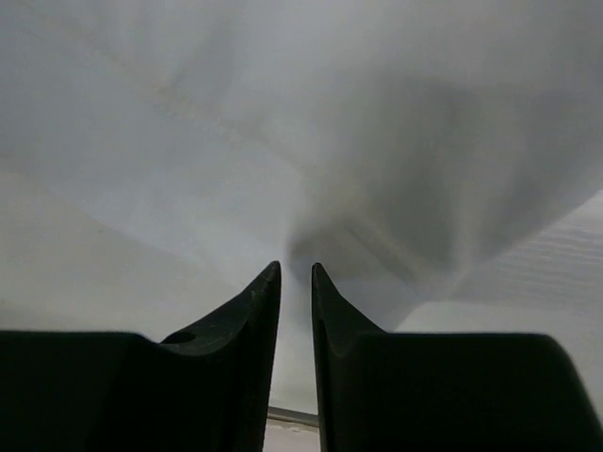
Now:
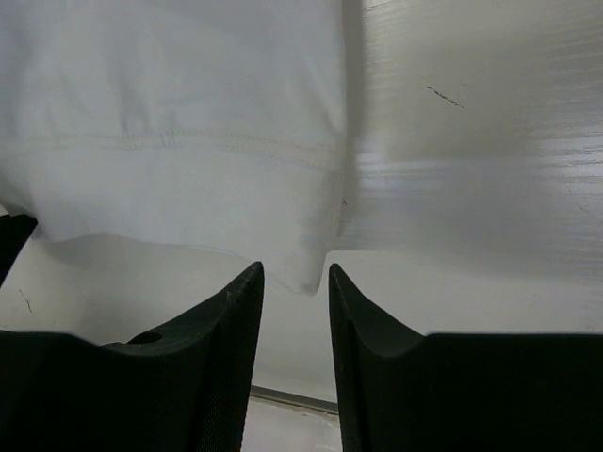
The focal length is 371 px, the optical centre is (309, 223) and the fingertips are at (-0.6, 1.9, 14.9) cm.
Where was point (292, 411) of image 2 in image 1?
[282, 428]
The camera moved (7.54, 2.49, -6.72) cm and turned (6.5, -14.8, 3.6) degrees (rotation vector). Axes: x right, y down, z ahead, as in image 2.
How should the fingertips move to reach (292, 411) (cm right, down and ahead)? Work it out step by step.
Match in image 1: (282, 428)
Lens distortion: small
With the camera's turn undone = (282, 428) rotated by (-6.5, 14.8, -3.6) degrees = (396, 490)
Parallax in x = 396 - 292 = 104 px
Pixels from centre = 396 - 309 = 87 px
Depth = (focal length * move right - pixels from centre * move ahead) / parallax = (371 * 7.54 - 87 * (-6.72)) / 104 = (2797.34 - (-584.64)) / 104 = 3381.98 / 104 = 32.5 cm
Right of the camera ~ -1.5 cm
Down from the camera ~ 16.7 cm
Offset = (right, down, depth) - fingertips = (-1.5, 16.7, 32.5) - (-0.6, 1.9, 14.9) = (-0.9, 14.8, 17.6) cm
If I closed now, would that point be between the fingertips? no
